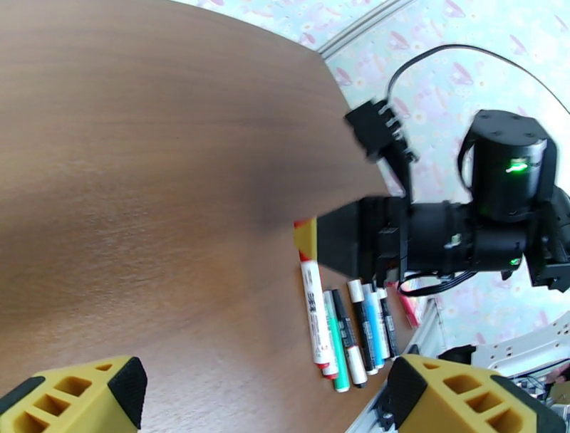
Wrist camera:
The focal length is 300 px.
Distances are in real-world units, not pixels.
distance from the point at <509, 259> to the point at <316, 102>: 0.471 m.
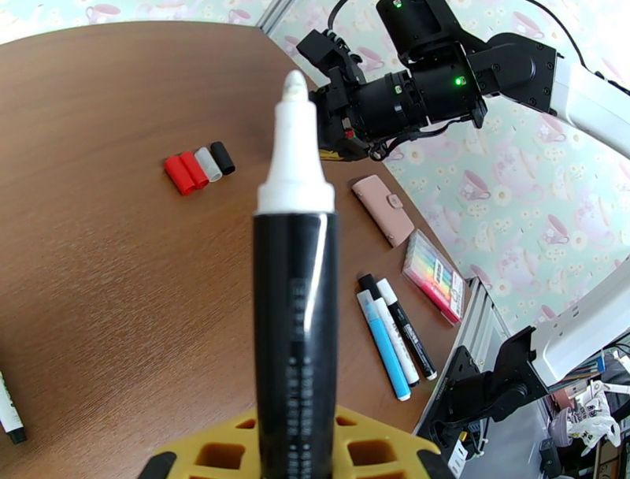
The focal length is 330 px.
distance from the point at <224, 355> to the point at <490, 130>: 0.555 m.
